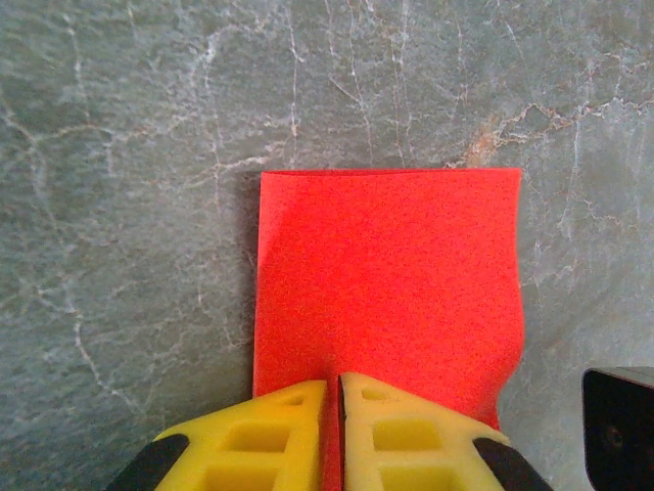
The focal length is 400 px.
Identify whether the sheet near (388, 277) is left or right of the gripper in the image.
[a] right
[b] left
[a]

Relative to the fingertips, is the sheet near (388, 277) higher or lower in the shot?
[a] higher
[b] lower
[a]

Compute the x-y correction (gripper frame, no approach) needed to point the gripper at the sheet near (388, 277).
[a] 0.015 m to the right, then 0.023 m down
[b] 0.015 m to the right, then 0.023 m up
[b]

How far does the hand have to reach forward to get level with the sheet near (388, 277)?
0.016 m.

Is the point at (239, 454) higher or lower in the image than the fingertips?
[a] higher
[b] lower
[b]

